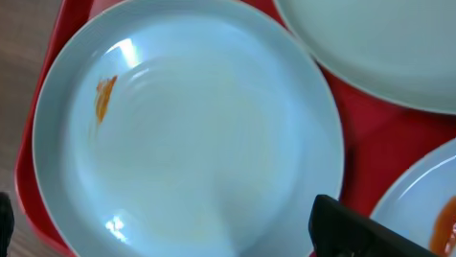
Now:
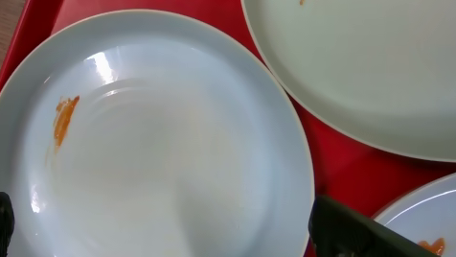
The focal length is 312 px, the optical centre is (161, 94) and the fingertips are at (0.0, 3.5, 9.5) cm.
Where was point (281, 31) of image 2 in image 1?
[305, 0]
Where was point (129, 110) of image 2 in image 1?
[162, 86]
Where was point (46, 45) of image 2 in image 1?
[84, 31]
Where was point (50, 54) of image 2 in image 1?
[88, 39]
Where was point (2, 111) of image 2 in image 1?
[47, 96]
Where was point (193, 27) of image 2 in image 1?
[220, 2]
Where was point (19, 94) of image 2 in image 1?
[61, 79]
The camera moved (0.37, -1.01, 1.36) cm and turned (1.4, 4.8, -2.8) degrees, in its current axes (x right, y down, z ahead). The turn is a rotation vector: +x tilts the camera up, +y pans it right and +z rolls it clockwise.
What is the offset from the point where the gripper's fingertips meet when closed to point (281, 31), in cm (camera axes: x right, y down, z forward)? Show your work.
In image 1: (305, 0)
Lens distortion: small
Corrected for the turn = (305, 0) rotated by (-1.4, -4.8, 2.8) degrees = (278, 18)
Disparity in y = 18 − 31 = -13 px
Pixels from centre = 18 − 94 = -76 px
Depth = (focal length × move down − pixels from centre × move ahead) ÷ disparity = (312 × (-1.01) − (-76) × 1.36) ÷ (-13) = (-315.12 − (-103.36)) ÷ (-13) = -211.76 ÷ (-13) = 16.3 cm
Right of the camera = (x − centre x) × depth ÷ focal length = (281 − 161) × 16.3 ÷ 312 = 6.3 cm
Down from the camera = (y − centre y) × depth ÷ focal length = (31 − 94) × 16.3 ÷ 312 = -3.3 cm
Offset = (right, down, depth) − fingertips = (6.3, -3.3, 16.3) − (0.0, 3.5, 9.5) = (6.3, -6.8, 6.8) cm
Would closing now pinch that exact spot? no
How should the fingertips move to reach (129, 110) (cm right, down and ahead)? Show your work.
In image 1: (162, 86)
Lens distortion: small
Corrected for the turn = (162, 86) rotated by (-1.4, -4.8, 2.8) degrees = (136, 93)
Disparity in y = 93 − 110 = -17 px
Pixels from centre = 93 − 94 = -1 px
Depth = (focal length × move down − pixels from centre × move ahead) ÷ disparity = (312 × (-1.01) − (-1) × 1.36) ÷ (-17) = (-315.12 − (-1.36)) ÷ (-17) = -313.76 ÷ (-17) = 18.5 cm
Right of the camera = (x − centre x) × depth ÷ focal length = (129 − 161) × 18.5 ÷ 312 = -1.9 cm
Down from the camera = (y − centre y) × depth ÷ focal length = (110 − 94) × 18.5 ÷ 312 = 0.9 cm
Offset = (right, down, depth) − fingertips = (-1.9, 0.9, 18.5) − (0.0, 3.5, 9.5) = (-1.9, -2.6, 9.0) cm
Would closing now pinch that exact spot? no
